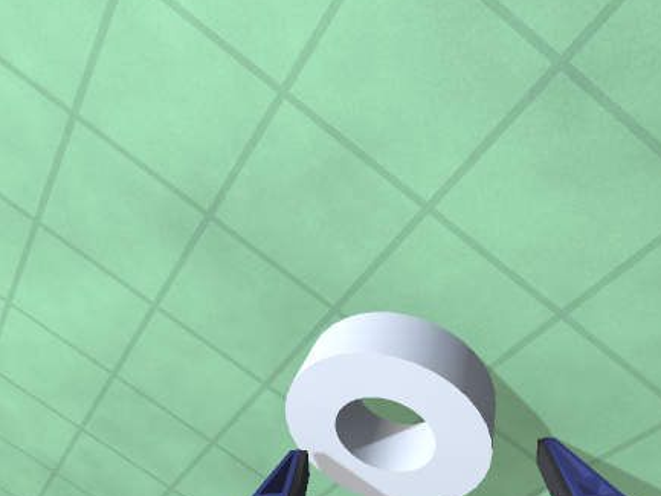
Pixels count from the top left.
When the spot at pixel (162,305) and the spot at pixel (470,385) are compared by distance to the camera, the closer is the spot at pixel (470,385).
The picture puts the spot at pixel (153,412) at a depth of 22 centimeters.
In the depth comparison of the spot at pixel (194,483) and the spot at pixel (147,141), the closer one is the spot at pixel (147,141).
